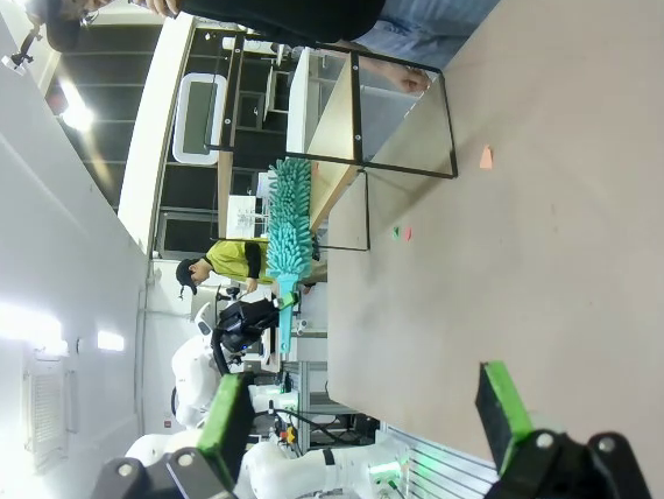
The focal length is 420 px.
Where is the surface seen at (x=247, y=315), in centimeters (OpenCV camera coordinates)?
(-17.3, 13.3, 83.4)

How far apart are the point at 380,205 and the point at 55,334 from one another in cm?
302.9

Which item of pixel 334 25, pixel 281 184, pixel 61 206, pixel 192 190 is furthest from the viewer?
pixel 192 190

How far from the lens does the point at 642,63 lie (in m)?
0.266

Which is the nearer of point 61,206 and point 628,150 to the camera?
point 628,150

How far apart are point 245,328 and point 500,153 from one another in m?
0.584

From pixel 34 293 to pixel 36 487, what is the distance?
140.3 centimetres

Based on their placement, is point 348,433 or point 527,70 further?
point 348,433

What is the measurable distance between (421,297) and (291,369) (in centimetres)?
206.5

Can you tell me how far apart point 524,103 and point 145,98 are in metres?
5.662

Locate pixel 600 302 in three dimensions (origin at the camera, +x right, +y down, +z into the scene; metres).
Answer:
(0.242, 0.046, 0.321)

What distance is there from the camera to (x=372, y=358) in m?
0.899

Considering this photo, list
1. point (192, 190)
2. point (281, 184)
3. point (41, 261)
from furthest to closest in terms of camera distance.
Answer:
point (192, 190) > point (41, 261) > point (281, 184)

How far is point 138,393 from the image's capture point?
4851 millimetres

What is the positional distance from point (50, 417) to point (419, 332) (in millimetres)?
3131

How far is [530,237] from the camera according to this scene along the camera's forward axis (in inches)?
16.85

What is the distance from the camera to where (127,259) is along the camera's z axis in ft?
15.476

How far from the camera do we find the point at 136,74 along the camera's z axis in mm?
4974

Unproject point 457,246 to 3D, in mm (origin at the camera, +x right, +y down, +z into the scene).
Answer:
(181, -5, 588)

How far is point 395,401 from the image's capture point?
2.485ft

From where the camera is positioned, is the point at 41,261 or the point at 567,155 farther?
the point at 41,261

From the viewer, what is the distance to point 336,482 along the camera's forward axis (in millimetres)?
958

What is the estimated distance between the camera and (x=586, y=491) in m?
0.078
